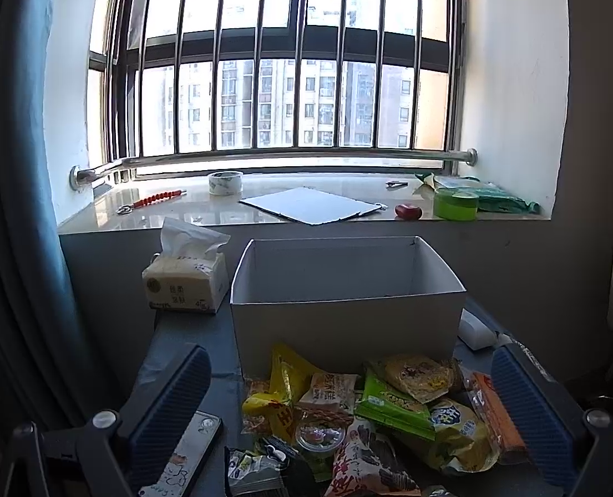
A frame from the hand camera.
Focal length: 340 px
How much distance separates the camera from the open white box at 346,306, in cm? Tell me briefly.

Roughly 38.5 centimeters from the viewpoint.

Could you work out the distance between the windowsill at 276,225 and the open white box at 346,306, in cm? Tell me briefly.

Just about 30.1 centimeters.

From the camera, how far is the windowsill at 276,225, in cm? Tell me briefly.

Maybe 64.6 centimeters.

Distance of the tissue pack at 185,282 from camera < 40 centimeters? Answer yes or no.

No

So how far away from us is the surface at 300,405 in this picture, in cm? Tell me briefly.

I'd estimate 31.8 centimeters.

